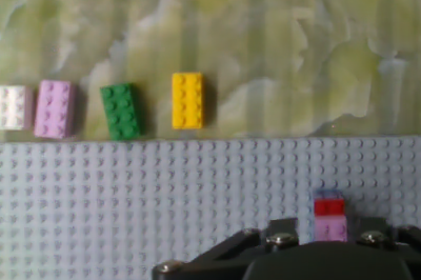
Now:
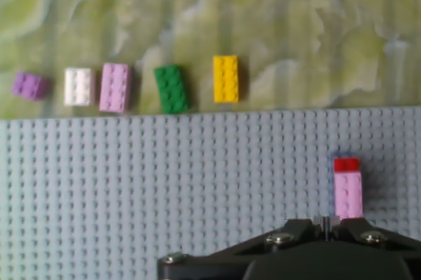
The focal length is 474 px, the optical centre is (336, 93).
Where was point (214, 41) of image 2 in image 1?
[175, 56]
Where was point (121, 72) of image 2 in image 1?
[61, 91]
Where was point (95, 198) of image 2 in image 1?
[27, 239]
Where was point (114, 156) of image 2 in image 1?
[52, 190]
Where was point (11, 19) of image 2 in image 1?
out of view
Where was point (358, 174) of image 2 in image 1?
[343, 218]
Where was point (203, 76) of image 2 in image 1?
[161, 96]
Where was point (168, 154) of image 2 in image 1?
[117, 188]
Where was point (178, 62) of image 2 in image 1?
[131, 80]
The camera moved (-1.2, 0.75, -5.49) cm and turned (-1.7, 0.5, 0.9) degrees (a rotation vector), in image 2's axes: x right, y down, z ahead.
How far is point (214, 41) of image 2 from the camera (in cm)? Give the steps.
Match in image 1: (175, 56)
Lens distortion: small
Without the rotation = (175, 56) rotated by (1.7, -0.5, -0.9) degrees = (169, 44)
Disparity in x = 169 - 214 = -45 px
Pixels from centre = 169 - 336 = -167 px
Depth = (focal length × move right - pixels from centre × move ahead) / disparity = (474 × (-1.2) - (-167) × (-5.49)) / (-45) = (-568.8 - 916.83) / (-45) = -1485.63 / (-45) = 33.0 cm
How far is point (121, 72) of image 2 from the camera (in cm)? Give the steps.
Match in image 1: (61, 91)
Lens distortion: small
Without the rotation = (61, 91) rotated by (1.7, -0.5, -0.9) degrees = (55, 81)
Disparity in x = 55 - 121 = -66 px
Pixels from centre = 55 - 336 = -281 px
Depth = (focal length × move right - pixels from centre × move ahead) / disparity = (474 × (-1.2) - (-281) × (-5.49)) / (-66) = (-568.8 - 1542.69) / (-66) = -2111.49 / (-66) = 32.0 cm
